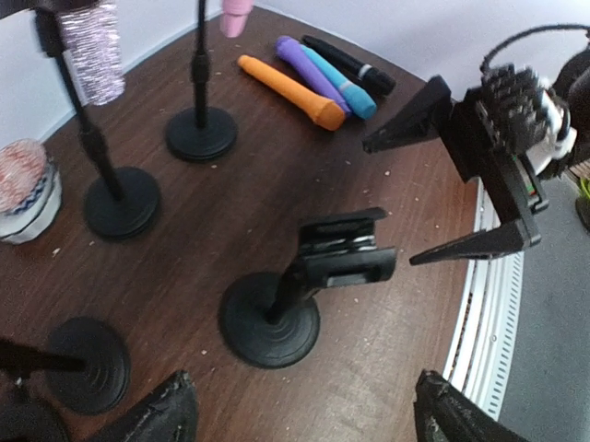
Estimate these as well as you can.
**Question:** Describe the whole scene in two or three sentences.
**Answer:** A brown wooden-looking surface holds several black stands with round bases, and a group of colourful microphone-shaped objects lies near the far edge. A black robotic gripper with pointed fingers reaches in from the right, and the dark tips of another gripper show at the bottom of the view. A round, pinkish-topped item sits at the left edge.

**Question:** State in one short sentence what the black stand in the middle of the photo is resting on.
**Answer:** The black stand is on the brown tabletop.

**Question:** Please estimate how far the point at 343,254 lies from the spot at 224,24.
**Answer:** 27.2 cm

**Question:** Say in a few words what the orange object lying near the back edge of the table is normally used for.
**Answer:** Amplifying or recording a voice.

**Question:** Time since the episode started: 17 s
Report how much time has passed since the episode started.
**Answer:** 17 seconds have passed since the episode started.

